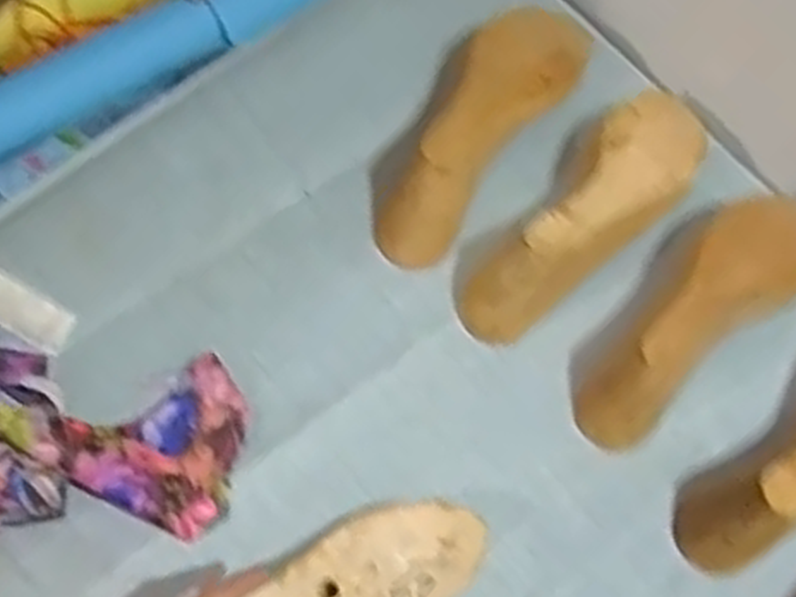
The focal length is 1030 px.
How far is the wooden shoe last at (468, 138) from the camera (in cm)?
77.3
